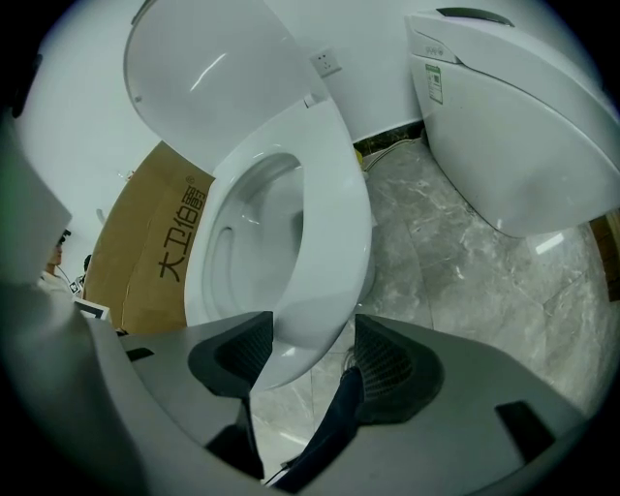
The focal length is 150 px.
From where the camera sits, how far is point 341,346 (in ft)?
1.35

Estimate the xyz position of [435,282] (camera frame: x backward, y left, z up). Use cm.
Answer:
(-34.9, -36.5, -11.3)

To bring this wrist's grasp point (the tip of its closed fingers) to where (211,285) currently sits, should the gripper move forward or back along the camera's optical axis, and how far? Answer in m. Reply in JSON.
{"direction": "forward", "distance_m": 0.135}

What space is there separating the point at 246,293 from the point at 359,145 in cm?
74.0

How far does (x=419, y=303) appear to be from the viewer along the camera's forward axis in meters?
0.35

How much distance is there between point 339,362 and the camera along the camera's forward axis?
1.284 ft

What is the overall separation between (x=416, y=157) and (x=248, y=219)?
705mm

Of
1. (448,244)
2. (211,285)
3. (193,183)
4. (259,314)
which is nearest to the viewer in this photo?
(259,314)

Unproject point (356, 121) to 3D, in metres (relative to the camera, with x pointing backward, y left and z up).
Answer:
(-0.492, -0.191, 0.510)

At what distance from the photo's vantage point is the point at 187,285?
0.746 feet

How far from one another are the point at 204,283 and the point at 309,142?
28.6cm

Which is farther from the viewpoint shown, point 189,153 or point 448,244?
point 448,244

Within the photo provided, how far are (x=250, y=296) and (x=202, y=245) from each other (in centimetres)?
14.6

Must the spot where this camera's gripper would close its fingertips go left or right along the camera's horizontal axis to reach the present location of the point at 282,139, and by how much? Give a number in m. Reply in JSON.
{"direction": "left", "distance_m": 0.040}

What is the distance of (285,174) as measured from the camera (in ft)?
1.08

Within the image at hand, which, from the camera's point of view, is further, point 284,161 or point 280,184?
point 280,184

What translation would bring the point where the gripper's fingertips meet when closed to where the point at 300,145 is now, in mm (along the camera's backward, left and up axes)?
(-71, 7, 186)

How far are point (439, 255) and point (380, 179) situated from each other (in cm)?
37.8

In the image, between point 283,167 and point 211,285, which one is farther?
point 283,167

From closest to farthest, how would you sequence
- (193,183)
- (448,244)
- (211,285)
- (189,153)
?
(211,285), (189,153), (448,244), (193,183)

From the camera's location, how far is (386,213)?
1.650ft

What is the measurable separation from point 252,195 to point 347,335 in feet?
1.65

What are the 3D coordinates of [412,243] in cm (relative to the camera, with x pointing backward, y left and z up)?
(-42.2, -32.8, 0.1)

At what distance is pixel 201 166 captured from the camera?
12.24 inches

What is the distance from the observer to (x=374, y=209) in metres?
0.53

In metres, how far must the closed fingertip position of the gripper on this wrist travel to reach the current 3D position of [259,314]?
0.04

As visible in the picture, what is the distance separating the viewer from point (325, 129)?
0.532 feet
